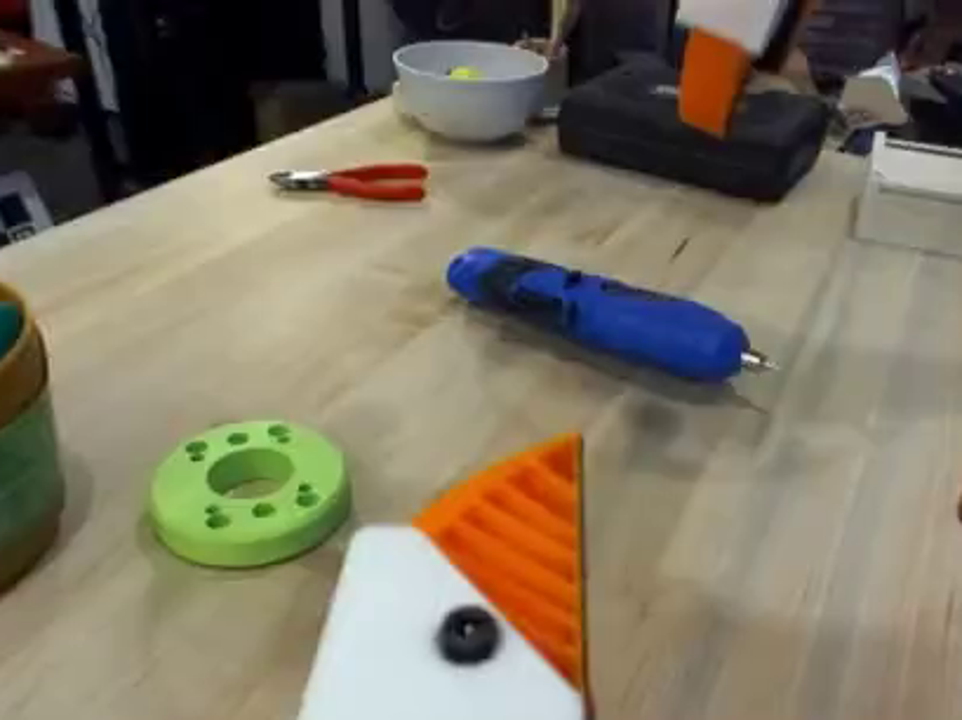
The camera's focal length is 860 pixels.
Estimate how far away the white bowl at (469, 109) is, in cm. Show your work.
Real span ≈ 13.7 cm
Opposite edges: (398, 90), (542, 90)
Apparent span = 542 - 398 = 144 px
Depth = focal length × real span / apparent span = 860 × 13.7 / 144 = 81.8 cm
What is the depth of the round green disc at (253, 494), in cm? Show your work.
Real span ≈ 8.6 cm
Opposite edges: (151, 494), (349, 494)
Apparent span = 349 - 151 = 198 px
Depth = focal length × real span / apparent span = 860 × 8.6 / 198 = 37.4 cm
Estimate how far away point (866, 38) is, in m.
1.753
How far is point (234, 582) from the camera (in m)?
0.371
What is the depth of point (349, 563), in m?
0.144
